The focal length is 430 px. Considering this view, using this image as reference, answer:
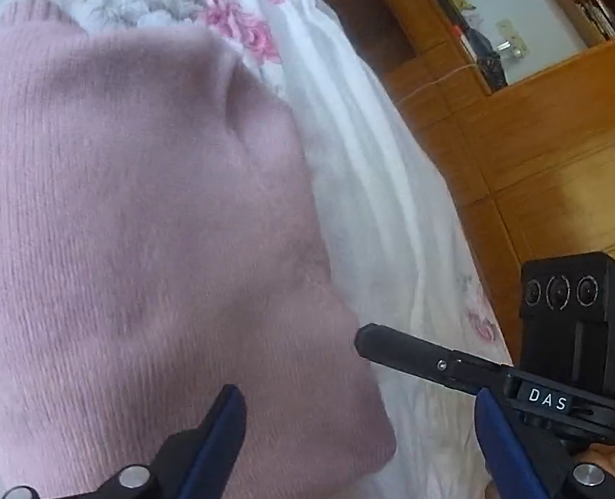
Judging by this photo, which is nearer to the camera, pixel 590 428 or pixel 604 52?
pixel 590 428

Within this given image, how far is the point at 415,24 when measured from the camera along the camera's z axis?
1696 millimetres

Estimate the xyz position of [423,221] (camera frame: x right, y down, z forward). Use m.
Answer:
(0.160, -0.040, 0.582)

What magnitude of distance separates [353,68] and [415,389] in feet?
1.563

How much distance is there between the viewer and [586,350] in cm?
21.4

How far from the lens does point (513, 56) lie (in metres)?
1.960

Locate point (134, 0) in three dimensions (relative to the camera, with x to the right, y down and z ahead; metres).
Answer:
(-0.141, -0.195, 0.278)

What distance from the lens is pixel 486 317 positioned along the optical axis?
674 mm

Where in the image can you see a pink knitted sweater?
[136, 221]

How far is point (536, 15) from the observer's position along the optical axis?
6.130 ft

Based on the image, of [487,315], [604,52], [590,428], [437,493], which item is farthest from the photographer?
[604,52]

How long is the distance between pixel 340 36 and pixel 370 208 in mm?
351

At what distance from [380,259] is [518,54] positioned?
6.926 ft

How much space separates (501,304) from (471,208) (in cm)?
40.1

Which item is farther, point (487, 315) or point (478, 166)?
point (478, 166)

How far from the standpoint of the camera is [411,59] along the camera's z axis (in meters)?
1.723

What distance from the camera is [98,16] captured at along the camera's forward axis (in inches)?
9.60

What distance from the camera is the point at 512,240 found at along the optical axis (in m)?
1.532
